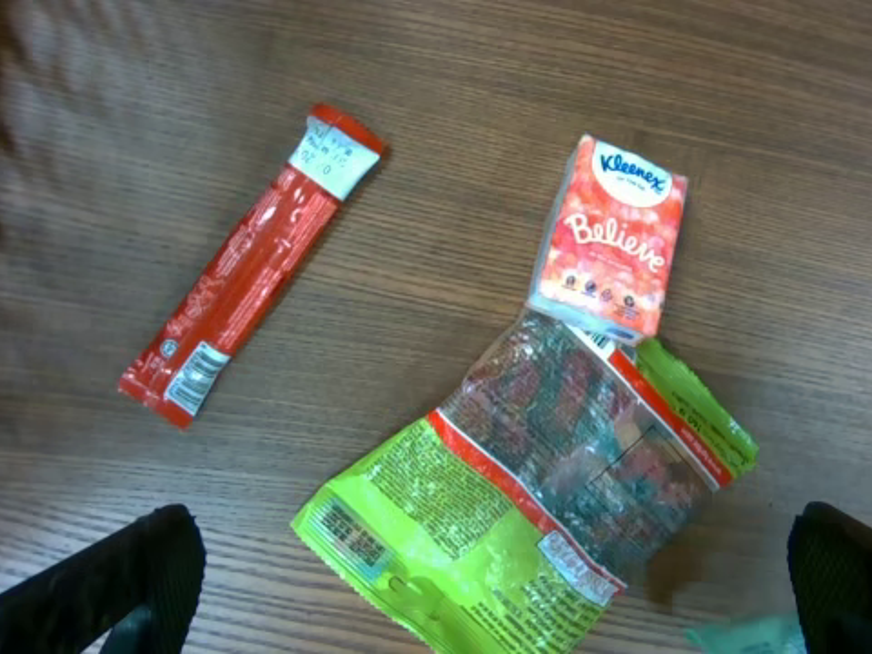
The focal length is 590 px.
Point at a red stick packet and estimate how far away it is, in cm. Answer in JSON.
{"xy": [168, 378], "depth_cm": 25.1}
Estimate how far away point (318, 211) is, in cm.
24.6
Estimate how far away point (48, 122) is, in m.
0.241
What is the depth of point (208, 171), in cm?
25.1
